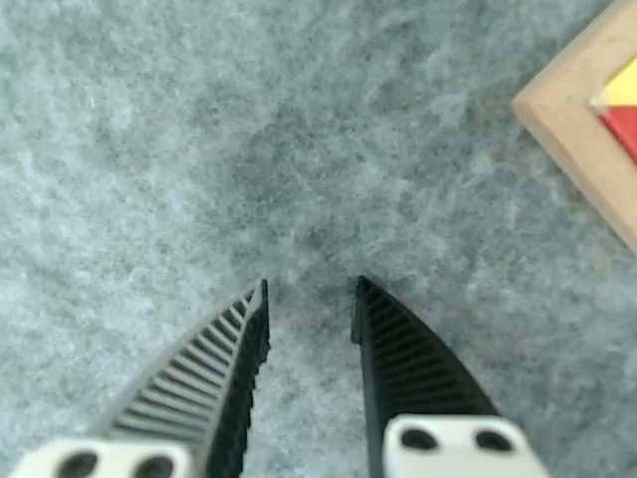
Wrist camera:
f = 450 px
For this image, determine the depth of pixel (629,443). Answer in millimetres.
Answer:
Its depth is about 137 millimetres.
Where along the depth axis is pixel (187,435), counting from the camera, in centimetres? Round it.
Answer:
Roughly 8 centimetres.
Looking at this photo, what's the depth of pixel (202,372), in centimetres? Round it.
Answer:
Looks like 9 centimetres.
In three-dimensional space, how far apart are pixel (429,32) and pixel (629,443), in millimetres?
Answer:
approx 134 millimetres
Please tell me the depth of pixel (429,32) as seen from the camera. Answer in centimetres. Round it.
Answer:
Pixel (429,32) sits about 10 centimetres away.
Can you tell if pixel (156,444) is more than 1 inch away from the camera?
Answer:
yes
